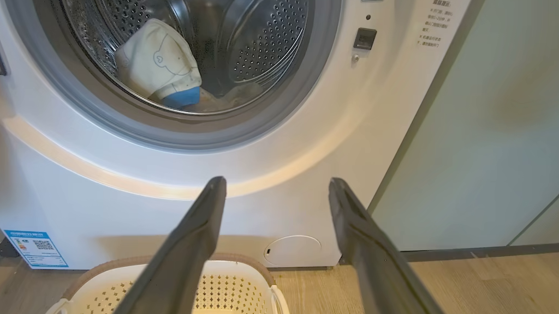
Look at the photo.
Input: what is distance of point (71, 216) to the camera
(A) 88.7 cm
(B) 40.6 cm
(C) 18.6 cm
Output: (B)
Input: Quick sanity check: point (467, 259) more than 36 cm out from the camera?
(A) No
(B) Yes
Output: (B)
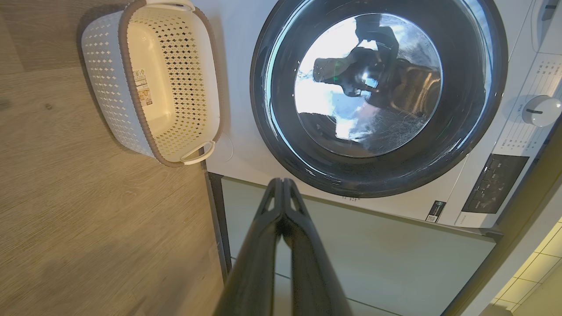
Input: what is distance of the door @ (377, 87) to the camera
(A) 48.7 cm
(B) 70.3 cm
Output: (A)
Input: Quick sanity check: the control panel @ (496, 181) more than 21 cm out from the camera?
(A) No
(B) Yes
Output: (B)
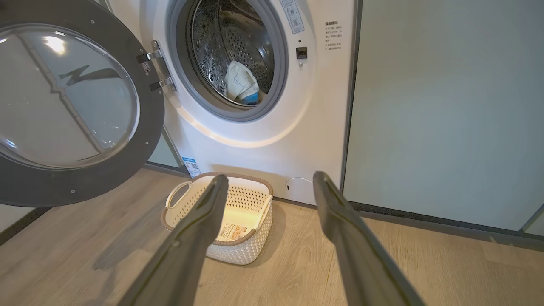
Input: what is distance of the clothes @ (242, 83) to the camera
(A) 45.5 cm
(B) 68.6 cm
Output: (B)
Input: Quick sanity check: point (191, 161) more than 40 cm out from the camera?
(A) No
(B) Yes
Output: (B)
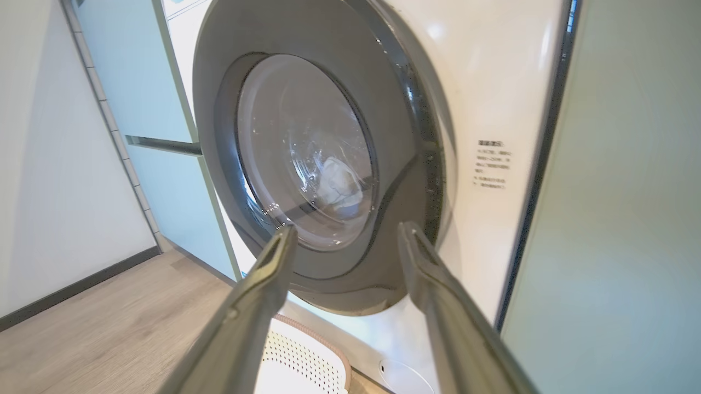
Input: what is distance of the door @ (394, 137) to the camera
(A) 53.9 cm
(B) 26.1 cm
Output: (B)
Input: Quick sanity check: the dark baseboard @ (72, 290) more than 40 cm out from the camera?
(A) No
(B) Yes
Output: (B)
